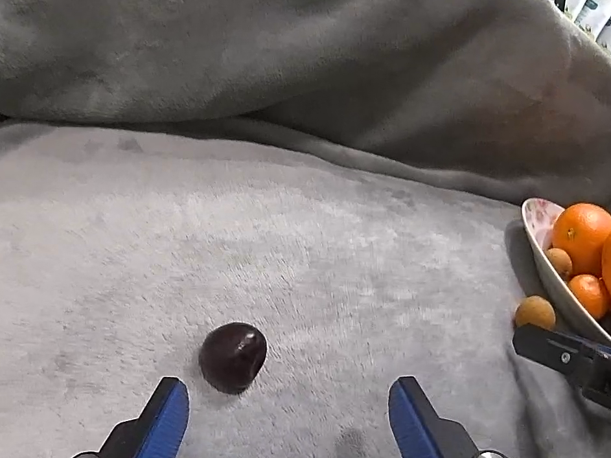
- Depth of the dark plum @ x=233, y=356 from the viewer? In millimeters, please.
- 136 mm
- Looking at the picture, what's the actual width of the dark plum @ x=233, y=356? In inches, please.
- 0.9 in
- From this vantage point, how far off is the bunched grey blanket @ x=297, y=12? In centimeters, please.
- 20.0 cm
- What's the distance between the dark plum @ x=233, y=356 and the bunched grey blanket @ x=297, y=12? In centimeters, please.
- 19.9 cm
